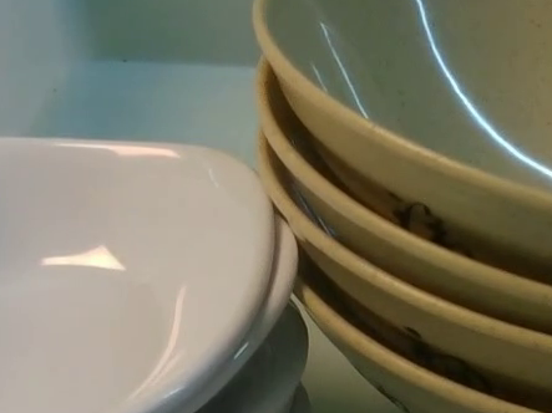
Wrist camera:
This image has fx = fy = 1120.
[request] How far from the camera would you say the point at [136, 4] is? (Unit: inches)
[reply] approximately 24.5 inches
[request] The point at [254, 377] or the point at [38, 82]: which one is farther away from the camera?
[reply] the point at [38, 82]
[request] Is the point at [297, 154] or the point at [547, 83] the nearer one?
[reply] the point at [297, 154]
